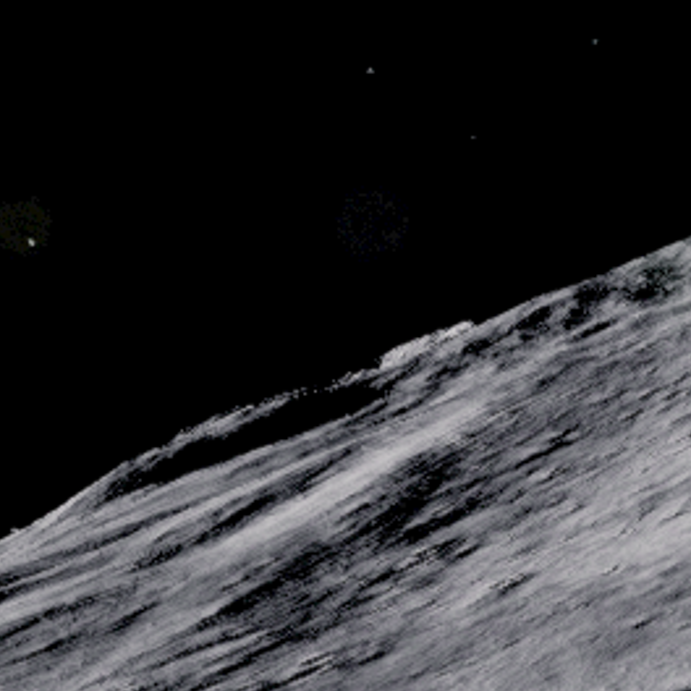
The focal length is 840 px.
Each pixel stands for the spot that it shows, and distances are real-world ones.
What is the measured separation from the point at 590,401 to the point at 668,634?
25328 mm

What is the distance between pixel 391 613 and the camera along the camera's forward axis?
21.0 m

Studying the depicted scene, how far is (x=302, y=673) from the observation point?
59.7ft

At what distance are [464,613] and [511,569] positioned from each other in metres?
2.69

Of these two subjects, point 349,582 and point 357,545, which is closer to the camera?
point 349,582

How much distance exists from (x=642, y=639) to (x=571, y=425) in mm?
21934

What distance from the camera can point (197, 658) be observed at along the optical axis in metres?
22.5

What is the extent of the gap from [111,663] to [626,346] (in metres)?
38.1

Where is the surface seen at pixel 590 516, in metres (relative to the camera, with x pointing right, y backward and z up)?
(5.77, -23.77, -4.11)

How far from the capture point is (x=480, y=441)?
39.9m

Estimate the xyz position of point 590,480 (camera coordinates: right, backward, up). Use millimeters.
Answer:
(6753, -27606, -3729)

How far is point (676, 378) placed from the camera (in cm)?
3698

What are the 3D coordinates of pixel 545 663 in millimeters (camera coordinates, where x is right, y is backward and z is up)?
(2796, -14594, -4729)

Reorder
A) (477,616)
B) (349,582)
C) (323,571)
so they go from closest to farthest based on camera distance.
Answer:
(477,616) → (349,582) → (323,571)

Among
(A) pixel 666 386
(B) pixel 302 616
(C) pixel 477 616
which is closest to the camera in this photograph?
(C) pixel 477 616

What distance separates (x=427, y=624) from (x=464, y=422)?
1158 inches

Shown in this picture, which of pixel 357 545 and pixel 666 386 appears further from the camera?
pixel 666 386

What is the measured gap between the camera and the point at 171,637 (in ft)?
84.2

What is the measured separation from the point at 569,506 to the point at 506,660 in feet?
35.3

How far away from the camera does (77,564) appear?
2300 inches

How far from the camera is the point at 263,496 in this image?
183ft

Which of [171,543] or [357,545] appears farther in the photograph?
[171,543]

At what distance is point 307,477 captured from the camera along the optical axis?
55.6 metres
